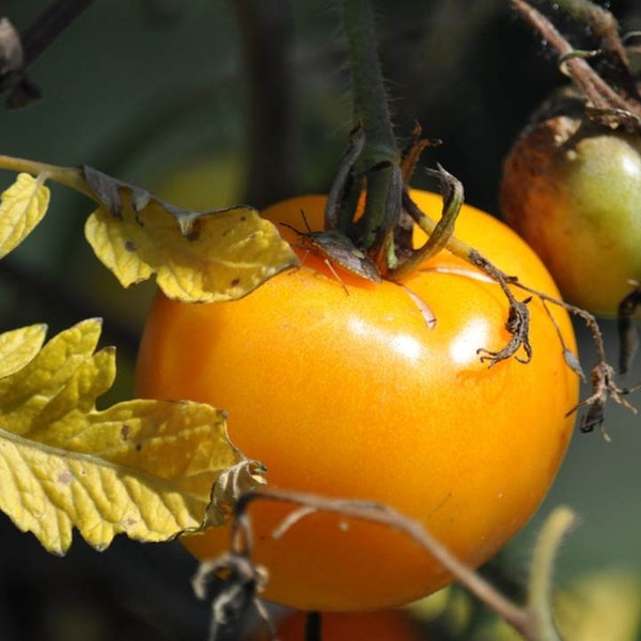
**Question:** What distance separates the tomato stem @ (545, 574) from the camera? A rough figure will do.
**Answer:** about 28 cm

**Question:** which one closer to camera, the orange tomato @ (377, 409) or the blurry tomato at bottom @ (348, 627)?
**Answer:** the orange tomato

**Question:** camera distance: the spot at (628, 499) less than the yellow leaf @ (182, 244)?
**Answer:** nope

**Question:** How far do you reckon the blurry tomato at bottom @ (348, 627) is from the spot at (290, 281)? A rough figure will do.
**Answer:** about 9 cm

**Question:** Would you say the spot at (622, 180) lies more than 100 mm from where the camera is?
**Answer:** yep

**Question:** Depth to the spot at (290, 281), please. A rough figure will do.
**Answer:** about 32 cm

